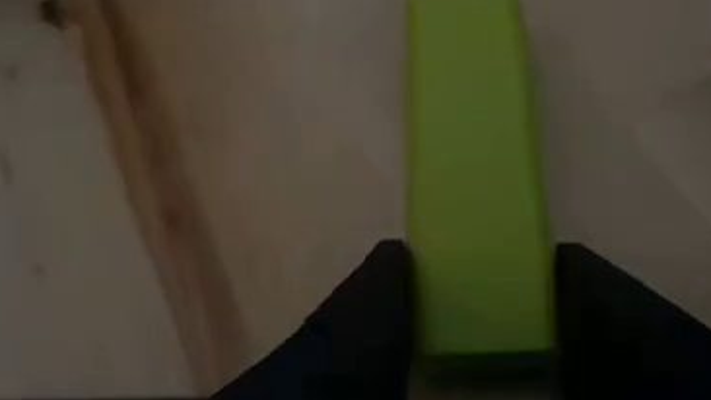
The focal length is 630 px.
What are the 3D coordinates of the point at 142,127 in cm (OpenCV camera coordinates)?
(-4.5, -1.6, 14.1)

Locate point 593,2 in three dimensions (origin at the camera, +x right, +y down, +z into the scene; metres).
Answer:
(0.050, -0.042, 0.126)

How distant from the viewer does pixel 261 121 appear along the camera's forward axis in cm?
13.4

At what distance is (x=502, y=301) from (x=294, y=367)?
1.49 inches

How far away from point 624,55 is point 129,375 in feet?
0.358

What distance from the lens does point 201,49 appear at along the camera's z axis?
14.7 cm

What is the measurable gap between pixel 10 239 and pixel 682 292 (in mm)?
128

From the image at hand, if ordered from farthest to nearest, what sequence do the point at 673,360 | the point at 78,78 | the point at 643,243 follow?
the point at 78,78 > the point at 643,243 > the point at 673,360

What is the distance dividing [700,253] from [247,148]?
8.7 centimetres

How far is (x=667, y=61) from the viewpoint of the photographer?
116mm

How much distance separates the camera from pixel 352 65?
0.135 metres

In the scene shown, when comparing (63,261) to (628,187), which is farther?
(63,261)

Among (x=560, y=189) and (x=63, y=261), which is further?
(x=63, y=261)

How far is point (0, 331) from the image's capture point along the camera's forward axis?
0.126 metres

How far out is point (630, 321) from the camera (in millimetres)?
73

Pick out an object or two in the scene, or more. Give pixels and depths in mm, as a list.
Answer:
- yellow-green block [476,171]: 102 mm

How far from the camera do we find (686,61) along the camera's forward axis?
11.4 cm

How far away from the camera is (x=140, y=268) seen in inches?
4.90
